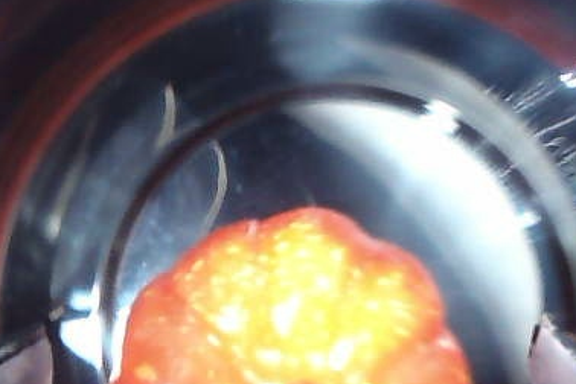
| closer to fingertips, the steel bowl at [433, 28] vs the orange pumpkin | the orange pumpkin |
